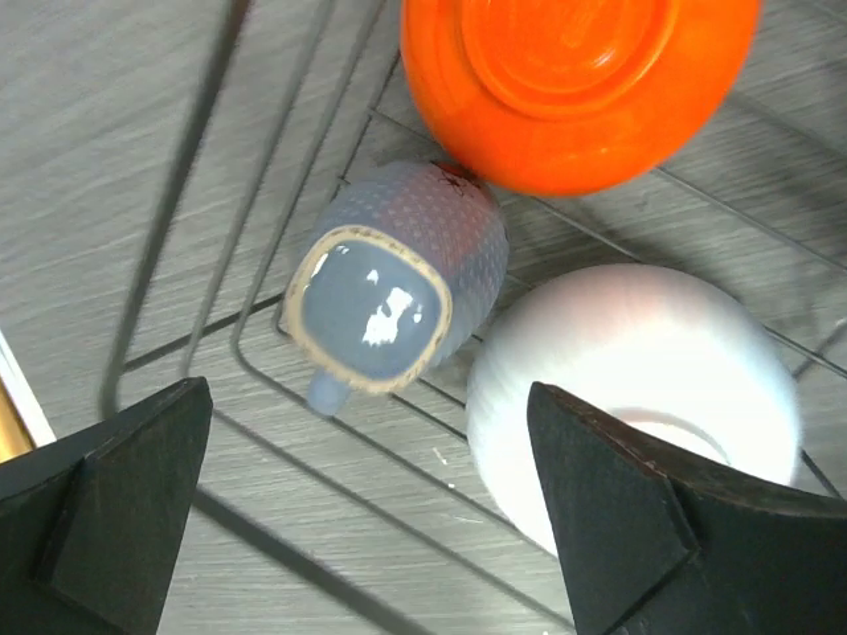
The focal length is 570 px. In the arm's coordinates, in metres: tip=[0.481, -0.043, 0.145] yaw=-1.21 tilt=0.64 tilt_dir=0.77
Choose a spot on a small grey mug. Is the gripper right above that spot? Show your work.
Small grey mug: at (395, 287)
Going straight down, the gripper lands at: (370, 381)
Gap right in the picture ≈ 0.006 m
Gap up in the picture ≈ 0.028 m
Picture right, in the arm's axes = (cos(yaw), sin(yaw)) = (cos(-1.21), sin(-1.21)) = (0.353, -0.936)
Picture up, in the arm's axes = (-sin(yaw), cos(yaw)) = (0.936, 0.353)
Move = gap right × picture right + gap up × picture up = 0.006 × (0.353, -0.936) + 0.028 × (0.936, 0.353) = (0.028, 0.004) m
Goal = tip + move = (0.481, -0.043) + (0.028, 0.004) = (0.509, -0.039) m
Distance to move = √(0.028² + 0.004²) = 0.028 m
Lined up (within 0.02 m)? 0.028 ≥ 0.02, so no
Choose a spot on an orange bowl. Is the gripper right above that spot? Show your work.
Orange bowl: at (565, 89)
Going straight down, the gripper lands at: (370, 381)
Gap right in the picture ≈ 0.043 m
Gap up in the picture ≈ 0.076 m
Picture right, in the arm's axes = (cos(yaw), sin(yaw)) = (cos(-1.21), sin(-1.21)) = (0.353, -0.936)
Picture up, in the arm's axes = (-sin(yaw), cos(yaw)) = (0.936, 0.353)
Move = gap right × picture right + gap up × picture up = 0.043 × (0.353, -0.936) + 0.076 × (0.936, 0.353) = (0.086, -0.013) m
Goal = tip + move = (0.481, -0.043) + (0.086, -0.013) = (0.567, -0.056) m
Distance to move = √(0.086² + (-0.013)²) = 0.087 m
Lined up (within 0.02 m)? 0.087 ≥ 0.02, so no
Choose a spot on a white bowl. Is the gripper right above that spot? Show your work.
White bowl: at (627, 334)
Going straight down, the gripper lands at: (370, 381)
Gap right in the picture ≈ 0.069 m
Gap up in the picture ≈ 0.007 m
Picture right, in the arm's axes = (cos(yaw), sin(yaw)) = (cos(-1.21), sin(-1.21)) = (0.353, -0.936)
Picture up, in the arm's axes = (-sin(yaw), cos(yaw)) = (0.936, 0.353)
Move = gap right × picture right + gap up × picture up = 0.069 × (0.353, -0.936) + 0.007 × (0.936, 0.353) = (0.031, -0.062) m
Goal = tip + move = (0.481, -0.043) + (0.031, -0.062) = (0.512, -0.105) m
Distance to move = √(0.031² + (-0.062)²) = 0.069 m
Lined up (within 0.02 m)? 0.069 ≥ 0.02, so no
